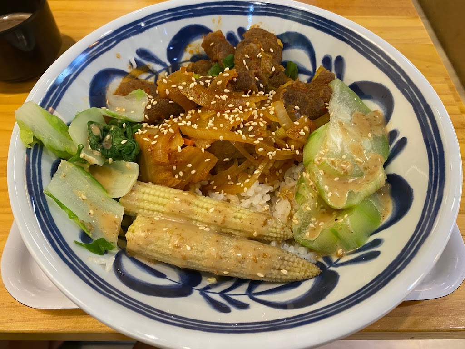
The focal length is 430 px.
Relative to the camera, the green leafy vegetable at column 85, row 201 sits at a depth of 20.8 cm.
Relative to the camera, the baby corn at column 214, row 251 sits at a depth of 19.8 cm.
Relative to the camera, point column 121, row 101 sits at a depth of 25.4 cm.
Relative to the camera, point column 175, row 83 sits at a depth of 24.4 cm.
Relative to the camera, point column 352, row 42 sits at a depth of 24.8 cm.
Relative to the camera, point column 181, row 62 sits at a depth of 27.8 cm.
